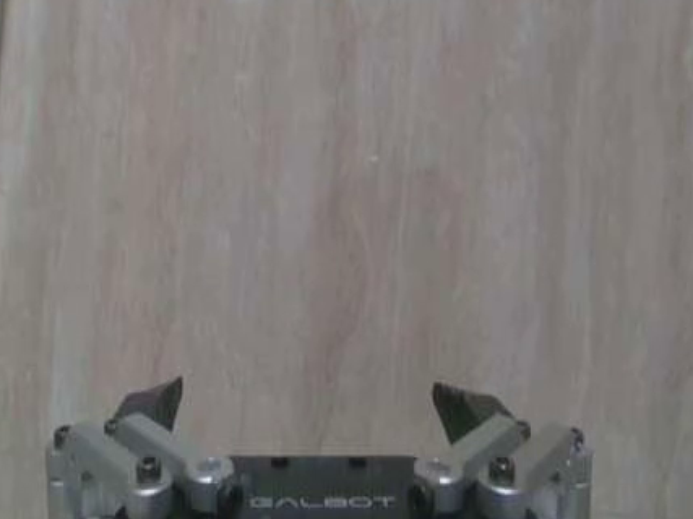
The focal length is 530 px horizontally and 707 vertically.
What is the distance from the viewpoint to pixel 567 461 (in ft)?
0.516

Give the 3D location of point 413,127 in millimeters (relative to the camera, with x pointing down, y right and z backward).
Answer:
(-105, 70, -571)

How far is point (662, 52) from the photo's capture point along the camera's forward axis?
63.8cm

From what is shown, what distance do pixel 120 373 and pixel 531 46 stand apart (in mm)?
507

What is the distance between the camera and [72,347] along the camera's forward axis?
48.6 cm

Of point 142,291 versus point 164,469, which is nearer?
point 164,469

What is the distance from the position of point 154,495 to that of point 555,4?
61.8 centimetres

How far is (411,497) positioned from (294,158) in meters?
0.434

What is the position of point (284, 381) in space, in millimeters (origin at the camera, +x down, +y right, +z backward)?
(93, -63, -532)

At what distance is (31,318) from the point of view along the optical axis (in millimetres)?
478

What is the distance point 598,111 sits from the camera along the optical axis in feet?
2.030

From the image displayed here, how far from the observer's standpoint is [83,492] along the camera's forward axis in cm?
15.2

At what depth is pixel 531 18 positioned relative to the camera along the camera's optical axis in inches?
23.82

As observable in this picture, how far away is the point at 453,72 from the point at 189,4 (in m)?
0.286

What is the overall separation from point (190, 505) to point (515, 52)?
1.853 feet

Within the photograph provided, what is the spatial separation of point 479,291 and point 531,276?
0.061 m

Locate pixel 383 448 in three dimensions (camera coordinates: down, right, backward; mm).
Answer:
(146, 37, -556)

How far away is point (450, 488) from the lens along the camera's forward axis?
12.9 centimetres

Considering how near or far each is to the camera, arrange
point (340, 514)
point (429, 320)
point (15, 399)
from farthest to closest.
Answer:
point (429, 320)
point (15, 399)
point (340, 514)

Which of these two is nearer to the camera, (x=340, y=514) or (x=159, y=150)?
(x=340, y=514)

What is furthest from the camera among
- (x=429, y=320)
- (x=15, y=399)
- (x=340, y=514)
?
(x=429, y=320)

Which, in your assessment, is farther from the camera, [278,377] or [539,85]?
[539,85]

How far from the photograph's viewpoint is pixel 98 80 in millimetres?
500
